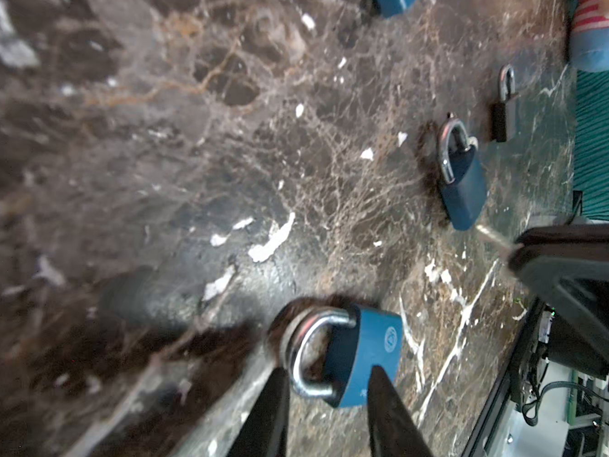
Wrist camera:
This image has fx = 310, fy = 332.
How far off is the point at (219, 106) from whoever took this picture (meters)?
0.089 meters.
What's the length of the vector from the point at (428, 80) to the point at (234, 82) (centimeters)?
11.7 centimeters.
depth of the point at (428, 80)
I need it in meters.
0.158 meters.
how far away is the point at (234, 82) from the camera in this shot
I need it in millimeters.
90 millimeters.
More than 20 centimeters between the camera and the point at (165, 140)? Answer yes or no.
No.
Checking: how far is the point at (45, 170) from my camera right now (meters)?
0.067 meters.
